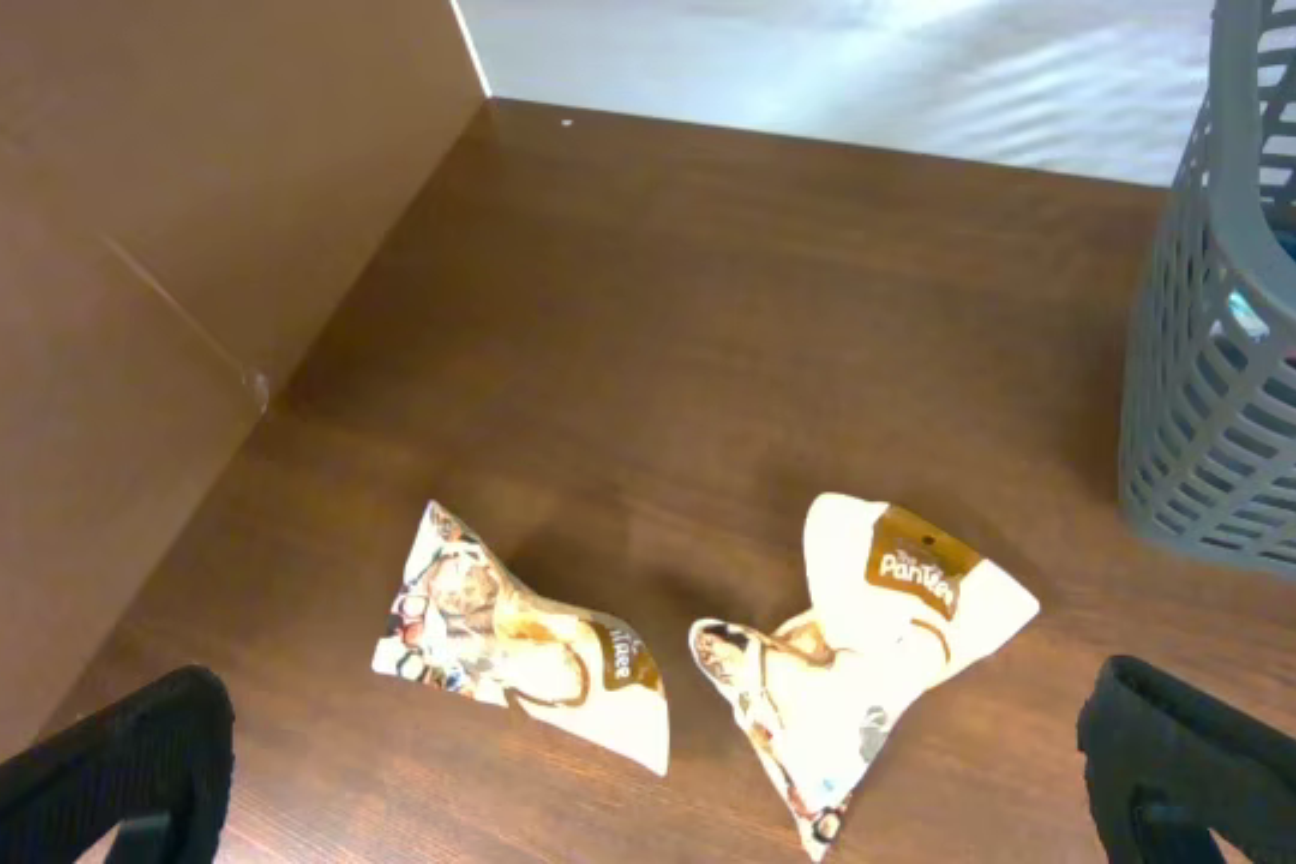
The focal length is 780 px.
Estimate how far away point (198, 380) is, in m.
0.602
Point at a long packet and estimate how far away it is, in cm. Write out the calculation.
Pixel: (512, 649)
Opposite edges: (403, 585), (662, 680)
Span in pixels = sqrt((662 - 403)^2 + (680 - 585)^2) = 276 px
Actual span ≈ 18.1 cm
Distance from the camera = focal length * actual span / span in pixels = 780 * 18.1 / 276 = 51.2 cm
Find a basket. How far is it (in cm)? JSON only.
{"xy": [1292, 421], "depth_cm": 33.2}
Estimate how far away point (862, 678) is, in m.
0.468
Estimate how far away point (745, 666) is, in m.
0.449
